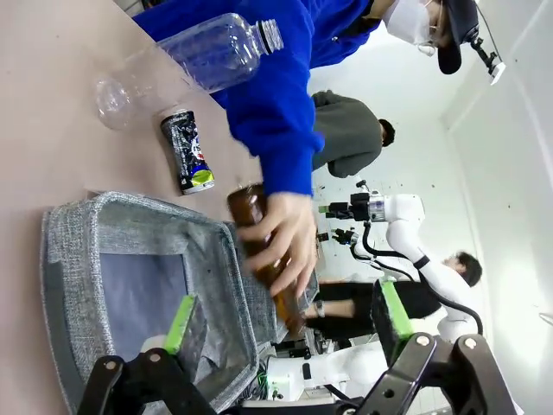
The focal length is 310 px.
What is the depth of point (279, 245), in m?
0.354
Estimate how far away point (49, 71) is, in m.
0.245
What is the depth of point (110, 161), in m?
0.335
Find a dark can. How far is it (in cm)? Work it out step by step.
Pixel: (188, 151)
Endpoints: (174, 113), (199, 191)
Apparent size = √((199 − 174)² + (191 − 113)²) = 82 px
Physical size ≈ 12.6 cm
Depth = focal length × physical size ÷ apparent size = 310 × 12.6 ÷ 82 = 47.6 cm
